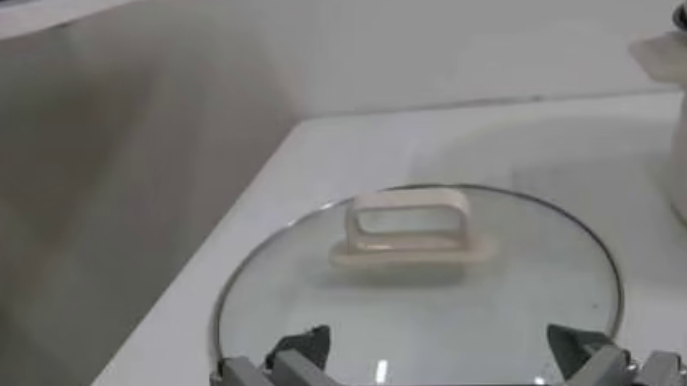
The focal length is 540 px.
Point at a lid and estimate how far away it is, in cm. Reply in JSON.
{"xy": [437, 273], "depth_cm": 40.0}
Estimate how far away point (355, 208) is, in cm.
37.0
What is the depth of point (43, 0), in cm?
36.7
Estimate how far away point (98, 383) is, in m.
0.34
